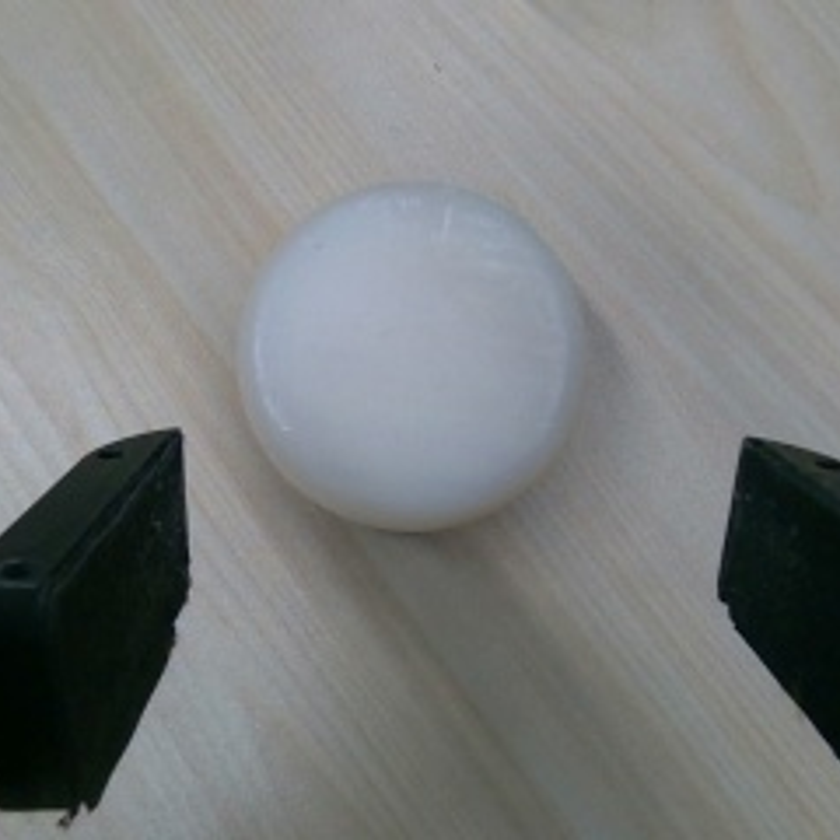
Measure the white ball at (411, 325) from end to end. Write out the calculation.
True span ≈ 6.3 cm
Endpoints: (411, 187), (411, 530)
Span in the image = 530 - 187 = 343 px
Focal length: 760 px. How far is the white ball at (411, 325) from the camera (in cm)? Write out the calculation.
Distance = focal length · true span / span in the image = 760 · 6.3 / 343 = 14.0 cm
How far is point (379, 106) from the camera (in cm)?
17.9
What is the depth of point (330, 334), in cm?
13.5
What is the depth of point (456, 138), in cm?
17.7
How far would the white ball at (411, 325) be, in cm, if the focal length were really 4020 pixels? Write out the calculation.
Distance = focal length · true span / span in the image = 4020 · 6.3 / 343 = 73.8 cm
